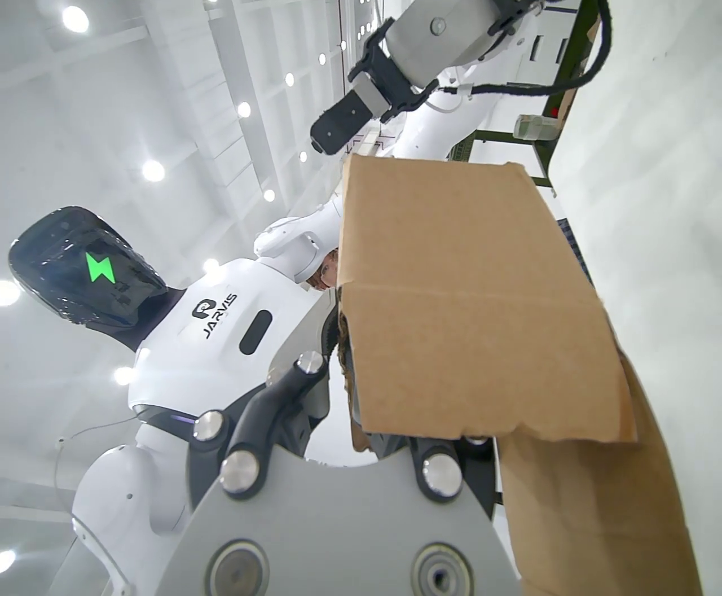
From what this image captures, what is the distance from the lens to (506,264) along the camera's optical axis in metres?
0.080

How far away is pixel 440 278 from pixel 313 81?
6.508 metres

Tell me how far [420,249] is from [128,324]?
0.540m

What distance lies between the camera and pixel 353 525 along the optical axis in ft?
0.165

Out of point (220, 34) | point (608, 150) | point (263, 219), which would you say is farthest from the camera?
point (263, 219)

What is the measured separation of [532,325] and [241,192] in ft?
16.938

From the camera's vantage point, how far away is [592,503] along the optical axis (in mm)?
53

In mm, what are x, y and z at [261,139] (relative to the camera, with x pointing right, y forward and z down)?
(-1594, 4442, -2473)

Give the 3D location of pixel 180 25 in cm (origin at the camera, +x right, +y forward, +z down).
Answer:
(-222.2, 306.7, -329.2)

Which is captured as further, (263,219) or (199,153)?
(263,219)

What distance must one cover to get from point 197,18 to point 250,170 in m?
2.077

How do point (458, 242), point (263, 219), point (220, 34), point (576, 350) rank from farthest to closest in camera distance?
point (263, 219)
point (220, 34)
point (458, 242)
point (576, 350)

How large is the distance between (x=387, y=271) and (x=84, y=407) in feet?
14.525

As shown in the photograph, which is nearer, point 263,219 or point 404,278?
point 404,278

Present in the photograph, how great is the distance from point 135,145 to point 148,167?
28.1 centimetres

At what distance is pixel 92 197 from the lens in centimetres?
294.8

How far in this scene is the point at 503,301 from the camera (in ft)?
0.233

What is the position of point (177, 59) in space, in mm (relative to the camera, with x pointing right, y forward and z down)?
(-2274, 3161, -2884)

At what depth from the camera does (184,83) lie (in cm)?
332.7

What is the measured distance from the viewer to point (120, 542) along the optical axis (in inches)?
10.10

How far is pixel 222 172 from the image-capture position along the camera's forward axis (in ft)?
13.596

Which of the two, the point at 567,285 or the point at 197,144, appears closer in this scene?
the point at 567,285

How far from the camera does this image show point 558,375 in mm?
62
